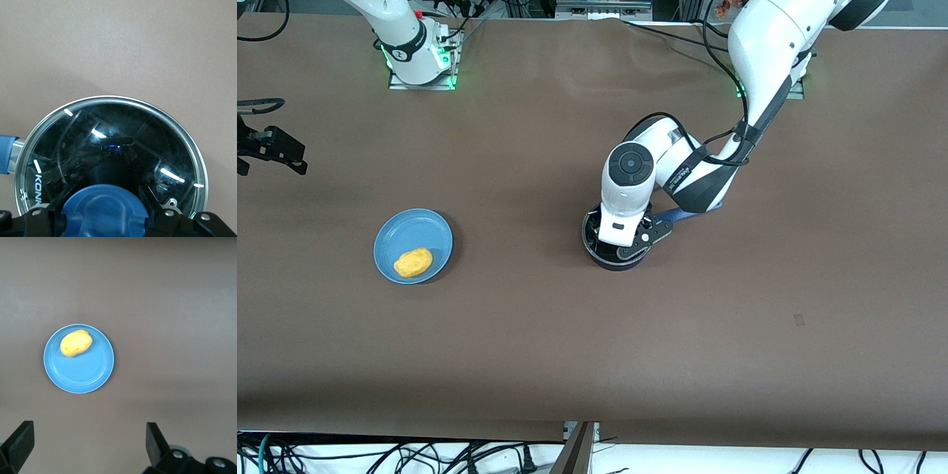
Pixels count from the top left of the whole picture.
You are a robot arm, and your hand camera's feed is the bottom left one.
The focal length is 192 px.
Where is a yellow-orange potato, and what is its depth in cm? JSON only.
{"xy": [76, 342], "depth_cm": 51.0}
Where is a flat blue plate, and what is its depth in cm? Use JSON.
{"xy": [88, 376], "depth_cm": 56.2}
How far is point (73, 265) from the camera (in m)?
0.54
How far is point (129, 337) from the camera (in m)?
0.56
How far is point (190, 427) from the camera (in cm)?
58.3
